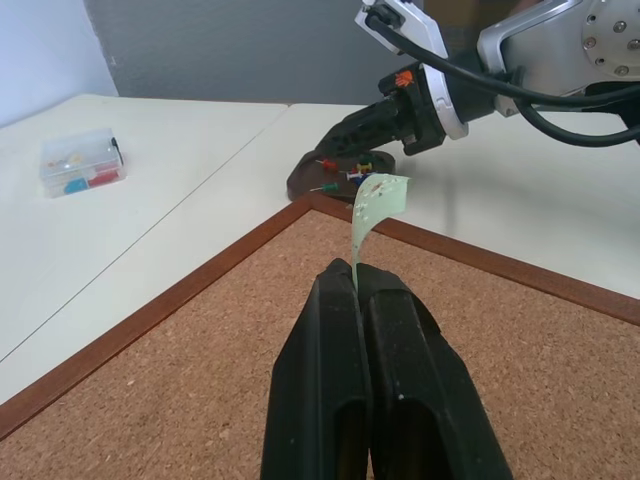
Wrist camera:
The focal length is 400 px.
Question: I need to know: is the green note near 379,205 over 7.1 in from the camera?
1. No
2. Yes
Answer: 1

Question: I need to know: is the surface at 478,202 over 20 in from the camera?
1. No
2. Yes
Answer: 1

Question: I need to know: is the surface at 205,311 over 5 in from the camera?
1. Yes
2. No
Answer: 1

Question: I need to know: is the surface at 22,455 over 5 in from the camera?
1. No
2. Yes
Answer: 2

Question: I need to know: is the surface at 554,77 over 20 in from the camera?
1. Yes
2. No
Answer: 2

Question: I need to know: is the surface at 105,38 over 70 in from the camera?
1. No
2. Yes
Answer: 1

